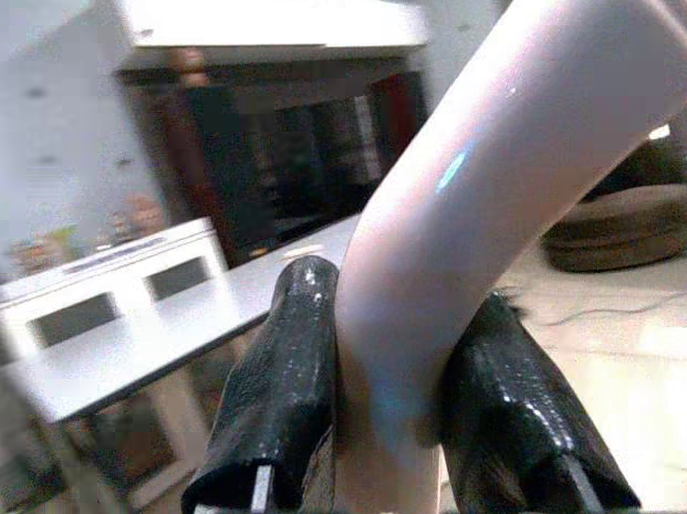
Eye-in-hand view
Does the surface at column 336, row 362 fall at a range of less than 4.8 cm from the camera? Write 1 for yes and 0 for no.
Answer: 0
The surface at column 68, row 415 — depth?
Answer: 83.1 cm
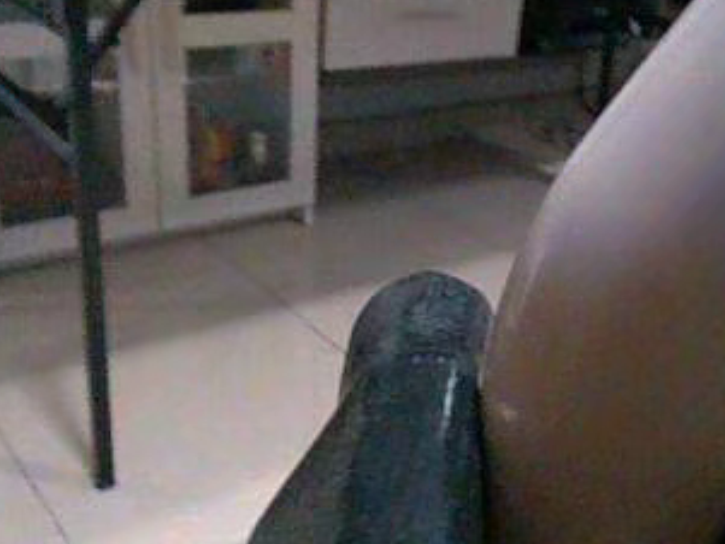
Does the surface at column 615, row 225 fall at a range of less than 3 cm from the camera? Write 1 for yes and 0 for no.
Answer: 0
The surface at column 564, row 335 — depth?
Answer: 6.3 cm
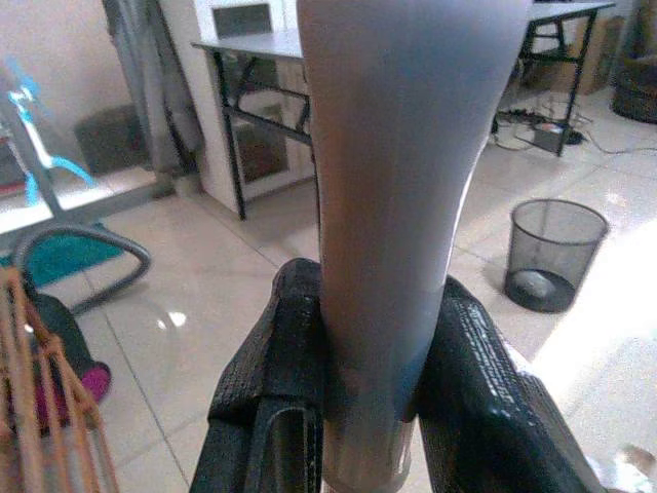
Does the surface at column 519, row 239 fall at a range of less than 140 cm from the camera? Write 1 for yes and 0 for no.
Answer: 1
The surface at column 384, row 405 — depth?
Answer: 7.4 cm
